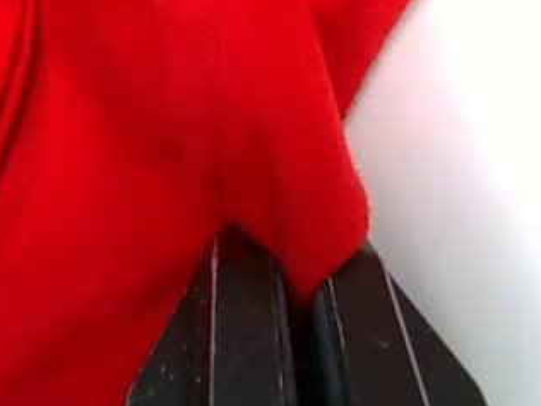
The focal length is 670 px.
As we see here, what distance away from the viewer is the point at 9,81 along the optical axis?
0.352 ft

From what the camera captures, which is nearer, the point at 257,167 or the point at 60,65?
the point at 257,167

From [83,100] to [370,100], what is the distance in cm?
4.4

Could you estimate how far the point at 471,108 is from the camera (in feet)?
0.312

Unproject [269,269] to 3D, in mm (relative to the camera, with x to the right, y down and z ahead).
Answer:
(0, 7, 71)

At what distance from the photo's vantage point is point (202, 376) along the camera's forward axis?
6.3 centimetres

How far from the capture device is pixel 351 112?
0.305ft

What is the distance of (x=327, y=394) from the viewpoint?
66 mm

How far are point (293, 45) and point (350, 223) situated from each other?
0.022 meters

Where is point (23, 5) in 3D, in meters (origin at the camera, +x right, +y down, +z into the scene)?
(-0.041, -0.032, 0.107)

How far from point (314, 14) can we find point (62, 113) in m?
0.044

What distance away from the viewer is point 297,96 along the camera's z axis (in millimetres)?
77

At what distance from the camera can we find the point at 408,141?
95mm

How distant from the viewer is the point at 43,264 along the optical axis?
10.1cm

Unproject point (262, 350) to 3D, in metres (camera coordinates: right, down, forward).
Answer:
(-0.001, 0.014, 0.065)

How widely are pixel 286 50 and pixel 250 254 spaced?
0.080 feet

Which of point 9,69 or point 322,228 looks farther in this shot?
point 9,69

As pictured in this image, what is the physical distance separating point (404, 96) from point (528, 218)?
2.4 cm

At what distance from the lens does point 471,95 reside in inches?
3.74

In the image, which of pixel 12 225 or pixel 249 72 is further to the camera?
pixel 12 225
